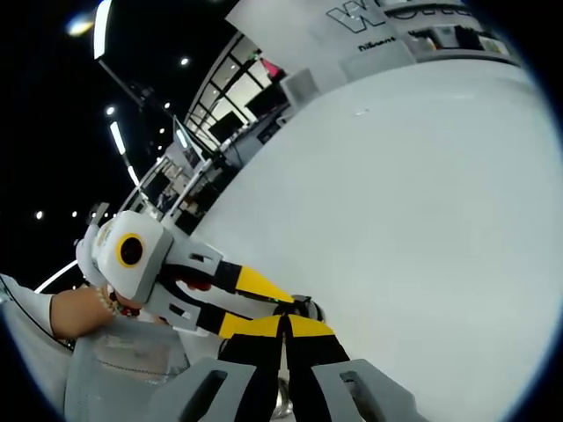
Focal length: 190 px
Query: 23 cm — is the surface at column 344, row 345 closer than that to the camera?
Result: Yes
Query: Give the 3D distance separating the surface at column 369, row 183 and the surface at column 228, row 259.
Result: 24.3 cm
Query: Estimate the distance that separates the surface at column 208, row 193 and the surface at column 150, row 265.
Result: 375.5 cm
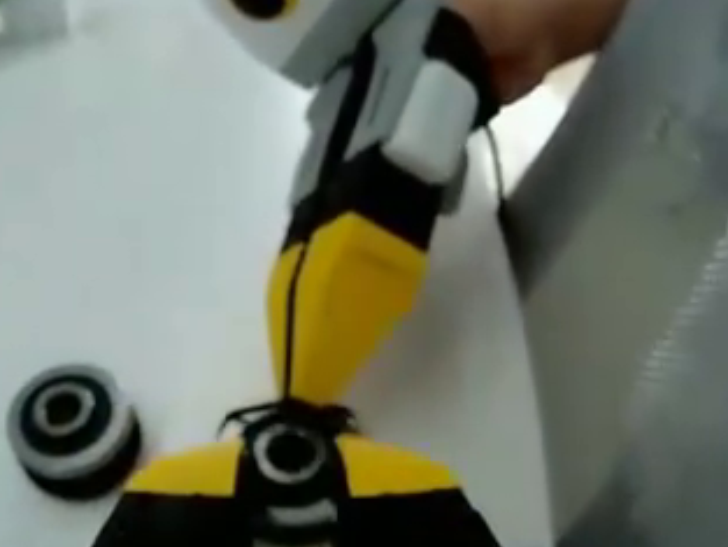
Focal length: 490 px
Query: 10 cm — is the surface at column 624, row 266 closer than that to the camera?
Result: No
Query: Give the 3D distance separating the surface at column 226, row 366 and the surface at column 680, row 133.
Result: 20.4 cm
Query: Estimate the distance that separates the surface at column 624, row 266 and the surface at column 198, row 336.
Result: 17.5 cm
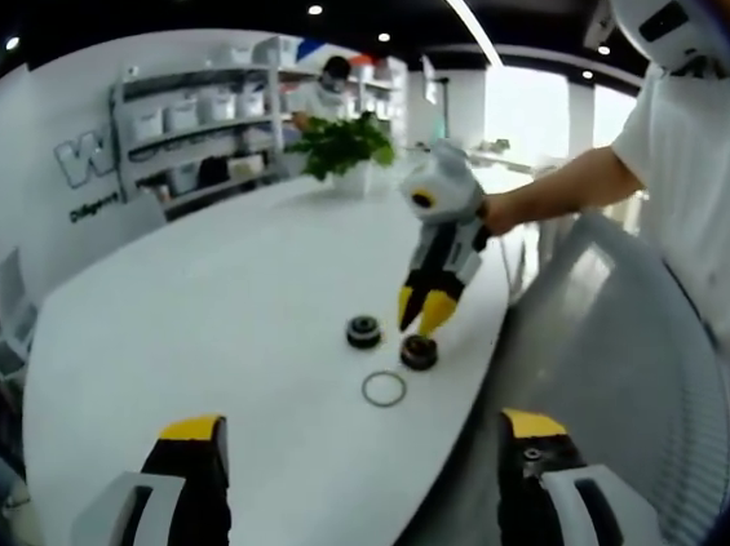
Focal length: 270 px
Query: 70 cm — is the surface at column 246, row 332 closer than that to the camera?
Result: Yes
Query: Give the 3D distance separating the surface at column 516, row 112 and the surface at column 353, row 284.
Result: 526.5 cm
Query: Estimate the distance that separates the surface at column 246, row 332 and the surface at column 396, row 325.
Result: 20.1 cm
